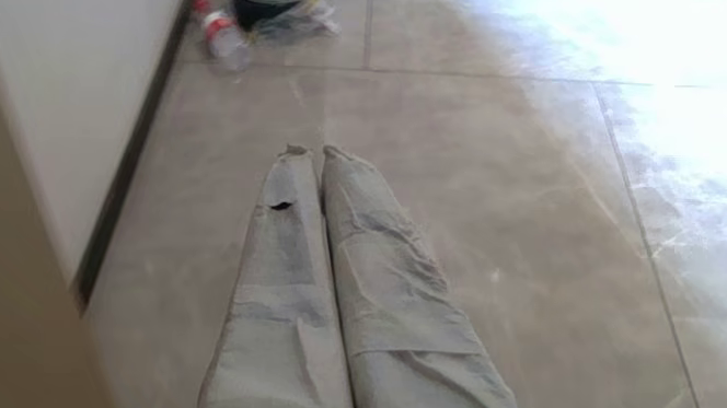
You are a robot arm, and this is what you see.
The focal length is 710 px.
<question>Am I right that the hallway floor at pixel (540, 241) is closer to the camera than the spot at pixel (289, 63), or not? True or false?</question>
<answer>True</answer>
